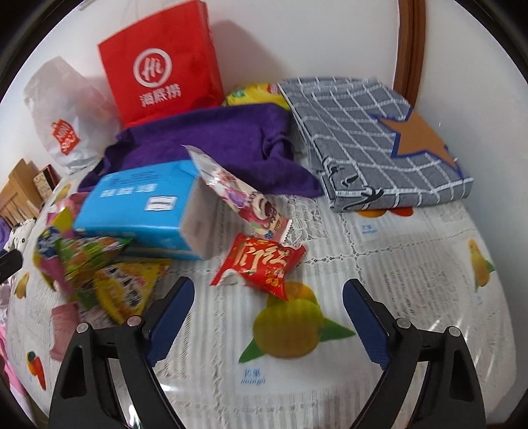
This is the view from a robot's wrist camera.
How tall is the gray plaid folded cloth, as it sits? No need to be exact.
0.08 m
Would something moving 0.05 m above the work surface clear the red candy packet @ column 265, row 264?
yes
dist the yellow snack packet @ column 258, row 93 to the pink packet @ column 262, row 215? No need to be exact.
0.31 m
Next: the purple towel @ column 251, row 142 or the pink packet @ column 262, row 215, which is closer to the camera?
the pink packet
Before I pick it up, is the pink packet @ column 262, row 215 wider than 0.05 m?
no
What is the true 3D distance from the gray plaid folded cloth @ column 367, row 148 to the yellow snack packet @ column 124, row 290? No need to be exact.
0.31 m
